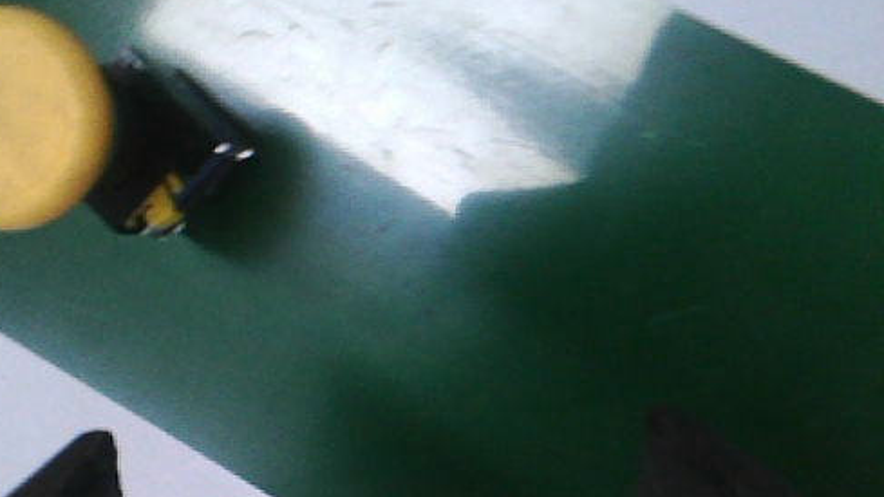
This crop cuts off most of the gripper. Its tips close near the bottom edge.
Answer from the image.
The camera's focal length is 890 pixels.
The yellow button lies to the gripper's left.
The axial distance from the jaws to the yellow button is 46 mm.
